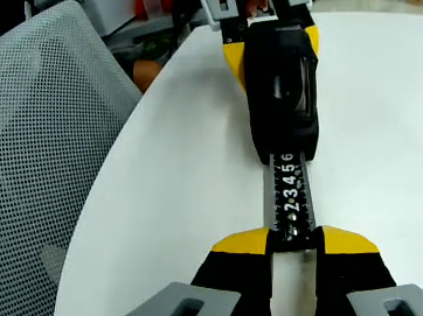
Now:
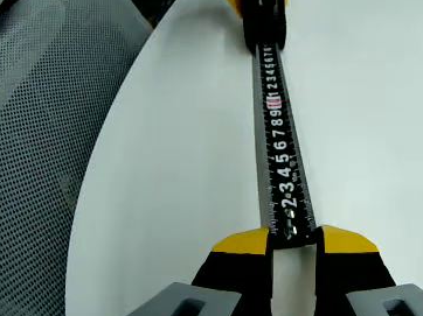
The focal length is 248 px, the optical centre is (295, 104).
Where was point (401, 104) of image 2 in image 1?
out of view
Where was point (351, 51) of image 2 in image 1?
[408, 157]
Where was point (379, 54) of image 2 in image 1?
out of view
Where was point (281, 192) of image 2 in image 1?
moved
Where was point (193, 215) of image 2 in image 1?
out of view
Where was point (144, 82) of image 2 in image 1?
[119, 185]
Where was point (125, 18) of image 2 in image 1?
[106, 79]
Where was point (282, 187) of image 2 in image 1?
moved
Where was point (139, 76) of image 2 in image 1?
[115, 172]
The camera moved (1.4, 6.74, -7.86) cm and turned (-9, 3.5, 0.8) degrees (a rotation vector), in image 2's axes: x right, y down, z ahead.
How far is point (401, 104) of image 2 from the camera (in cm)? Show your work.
Same point in image 1: out of view, so can't triangulate
Estimated depth ≈ 19.9 cm
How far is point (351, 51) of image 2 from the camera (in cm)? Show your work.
Same point in image 1: (408, 157)
Lens distortion: too large to triangulate
Estimated depth ≈ 25.3 cm
